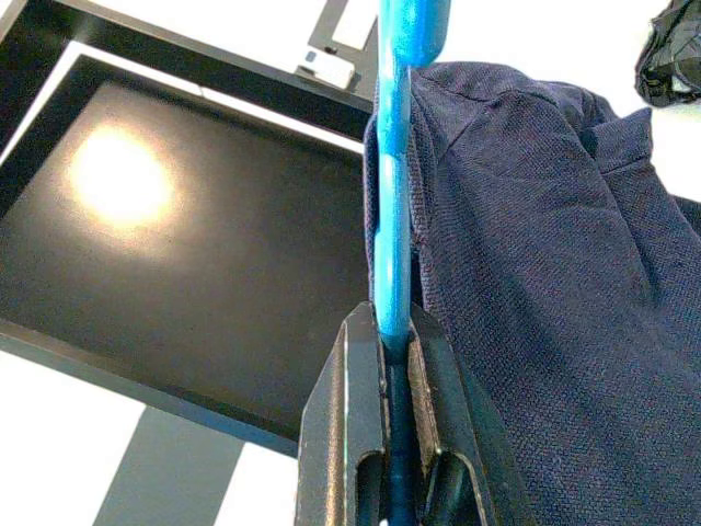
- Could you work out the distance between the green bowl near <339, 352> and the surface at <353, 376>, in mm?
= not found
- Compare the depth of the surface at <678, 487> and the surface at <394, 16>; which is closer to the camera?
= surface at <394, 16>
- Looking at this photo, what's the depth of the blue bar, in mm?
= 81
